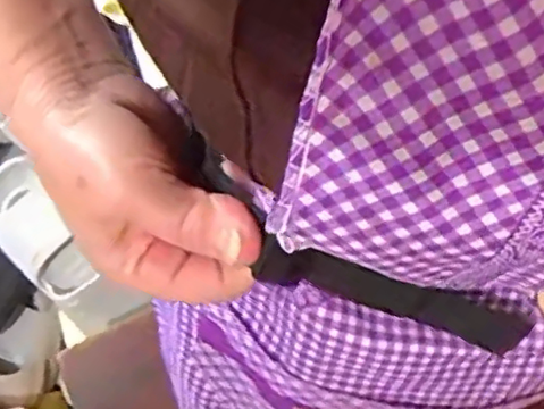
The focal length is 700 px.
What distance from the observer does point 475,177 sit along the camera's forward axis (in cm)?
16.5

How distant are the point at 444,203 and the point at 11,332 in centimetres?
104.5

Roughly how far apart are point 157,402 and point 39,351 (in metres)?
0.432

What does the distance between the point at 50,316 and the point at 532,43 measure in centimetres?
105.6

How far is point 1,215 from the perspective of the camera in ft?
3.126

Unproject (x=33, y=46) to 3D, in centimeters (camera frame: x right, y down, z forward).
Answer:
(-9.1, -6.0, 28.2)

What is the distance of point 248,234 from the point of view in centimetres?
25.6

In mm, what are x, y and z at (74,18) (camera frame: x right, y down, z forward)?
(-79, -75, 297)

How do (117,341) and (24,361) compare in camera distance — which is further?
(24,361)

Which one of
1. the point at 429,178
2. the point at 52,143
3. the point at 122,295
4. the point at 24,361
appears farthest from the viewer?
the point at 24,361

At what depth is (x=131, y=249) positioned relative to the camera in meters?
0.274

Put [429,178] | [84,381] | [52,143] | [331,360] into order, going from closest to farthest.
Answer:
[429,178] < [52,143] < [331,360] < [84,381]

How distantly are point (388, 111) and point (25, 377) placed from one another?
3.550 feet

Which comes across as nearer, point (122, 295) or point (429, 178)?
point (429, 178)

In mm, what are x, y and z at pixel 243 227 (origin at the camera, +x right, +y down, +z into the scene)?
(-10, 9, 256)

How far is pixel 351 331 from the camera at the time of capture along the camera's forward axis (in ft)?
0.971

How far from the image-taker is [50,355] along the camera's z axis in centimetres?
111.2

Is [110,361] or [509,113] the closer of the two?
[509,113]

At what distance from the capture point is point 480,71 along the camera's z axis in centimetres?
14.5

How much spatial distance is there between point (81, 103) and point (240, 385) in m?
0.205

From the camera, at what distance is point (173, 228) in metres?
0.259

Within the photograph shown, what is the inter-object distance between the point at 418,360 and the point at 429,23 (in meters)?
0.196

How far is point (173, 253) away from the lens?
0.274 meters
